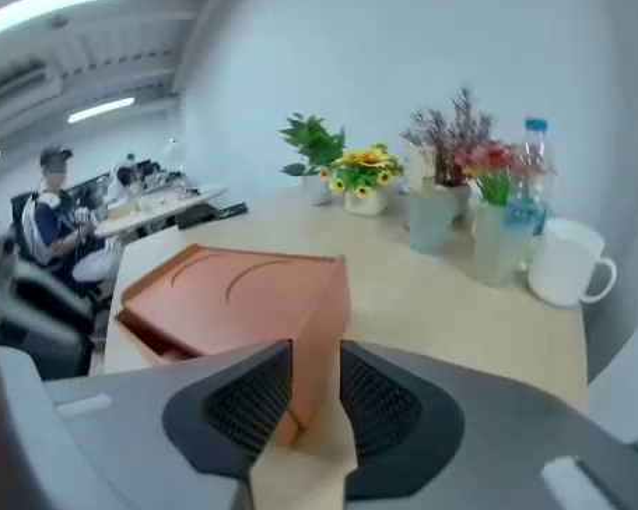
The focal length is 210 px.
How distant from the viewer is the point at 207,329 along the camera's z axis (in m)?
0.166

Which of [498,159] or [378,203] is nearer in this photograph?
[498,159]

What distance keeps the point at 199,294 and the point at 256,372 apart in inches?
6.50

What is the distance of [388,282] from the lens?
292 millimetres

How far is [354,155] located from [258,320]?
42.6cm

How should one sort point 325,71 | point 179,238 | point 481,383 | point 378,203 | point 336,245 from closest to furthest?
1. point 481,383
2. point 336,245
3. point 378,203
4. point 179,238
5. point 325,71

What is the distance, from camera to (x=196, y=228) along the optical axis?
0.632 metres

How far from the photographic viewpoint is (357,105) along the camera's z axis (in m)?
0.777

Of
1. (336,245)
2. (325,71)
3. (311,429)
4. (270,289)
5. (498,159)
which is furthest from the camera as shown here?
(325,71)

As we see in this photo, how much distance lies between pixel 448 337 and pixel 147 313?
0.323 m

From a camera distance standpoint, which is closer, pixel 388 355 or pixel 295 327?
pixel 388 355

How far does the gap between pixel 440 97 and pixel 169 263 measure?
862 mm

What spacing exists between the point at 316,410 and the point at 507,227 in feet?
1.012

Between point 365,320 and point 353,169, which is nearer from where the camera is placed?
point 365,320

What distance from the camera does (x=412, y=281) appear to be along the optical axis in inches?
11.19

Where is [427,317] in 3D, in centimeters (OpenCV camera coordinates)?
(12.6, 7.5, 22.7)

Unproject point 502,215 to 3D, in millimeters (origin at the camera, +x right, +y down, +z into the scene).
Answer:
(251, -50, 230)

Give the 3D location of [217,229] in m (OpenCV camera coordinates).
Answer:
(-0.301, -0.072, 0.587)

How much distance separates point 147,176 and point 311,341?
3582 mm

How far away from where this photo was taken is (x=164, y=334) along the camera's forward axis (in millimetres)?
165

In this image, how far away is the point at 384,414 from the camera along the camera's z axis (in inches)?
2.92

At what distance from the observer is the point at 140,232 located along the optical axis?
138.4cm

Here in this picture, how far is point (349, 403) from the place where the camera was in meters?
0.101
